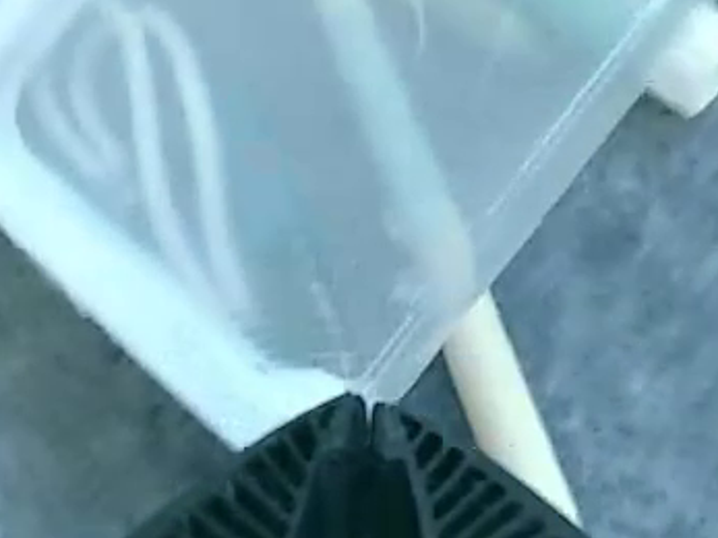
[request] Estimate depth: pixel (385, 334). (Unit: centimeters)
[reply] 18.0 centimeters
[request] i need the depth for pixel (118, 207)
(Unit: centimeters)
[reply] 19.2 centimeters
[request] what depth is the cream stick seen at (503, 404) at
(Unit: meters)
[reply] 0.166 meters
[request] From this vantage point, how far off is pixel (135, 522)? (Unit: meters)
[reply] 0.184 meters
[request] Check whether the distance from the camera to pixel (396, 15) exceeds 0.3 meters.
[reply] no
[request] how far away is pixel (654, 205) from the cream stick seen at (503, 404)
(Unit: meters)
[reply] 0.049 meters
